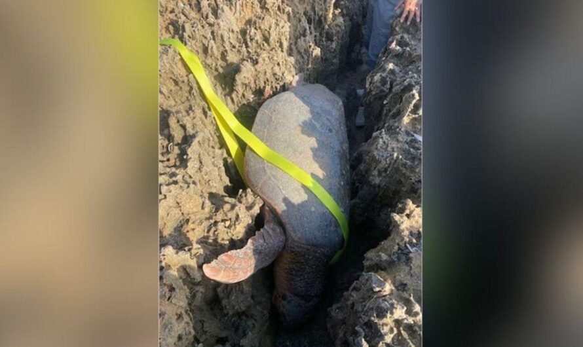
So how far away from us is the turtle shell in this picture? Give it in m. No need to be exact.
~2.1 meters

